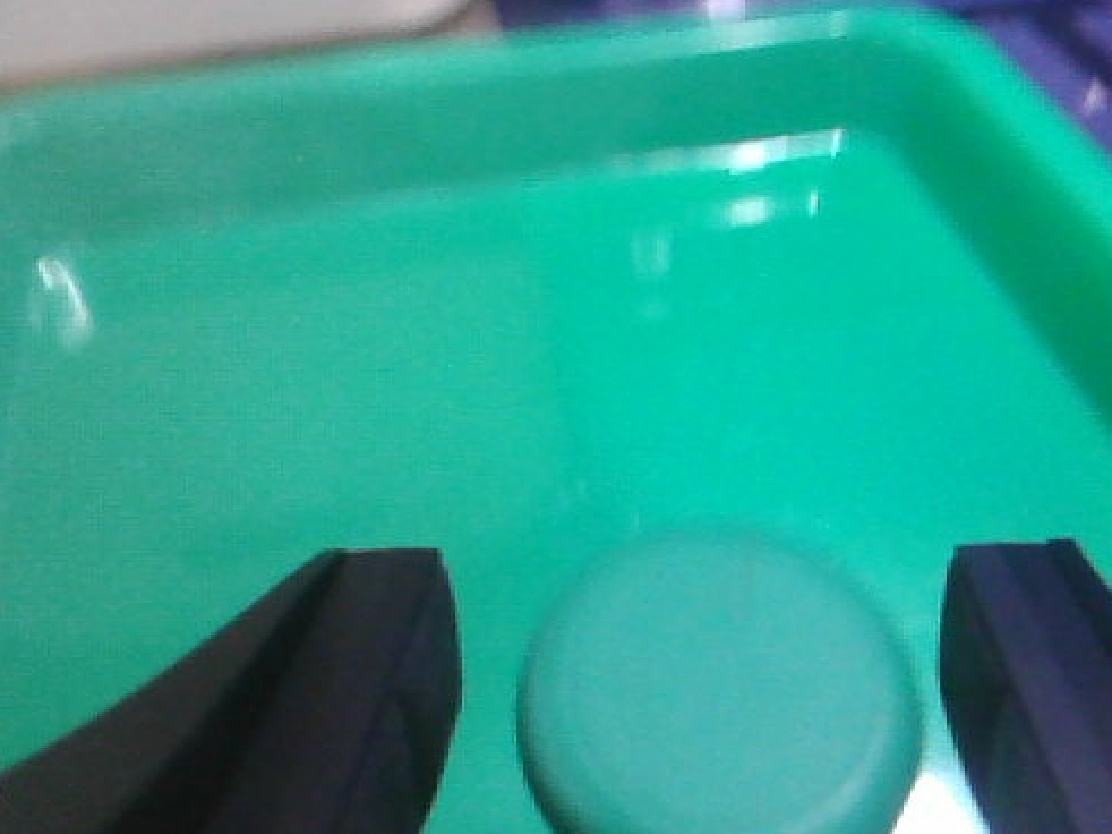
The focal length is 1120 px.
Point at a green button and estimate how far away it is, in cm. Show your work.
Location: (723, 715)
Edge pixels: (519, 729), (918, 729)
Apparent size = 918 - 519 = 399 px
Real size ≈ 3.6 cm
Depth = focal length * real size / apparent size = 1120 * 3.6 / 399 = 10.1 cm
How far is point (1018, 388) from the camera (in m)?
0.240
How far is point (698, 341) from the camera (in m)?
0.250
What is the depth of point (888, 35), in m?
0.290
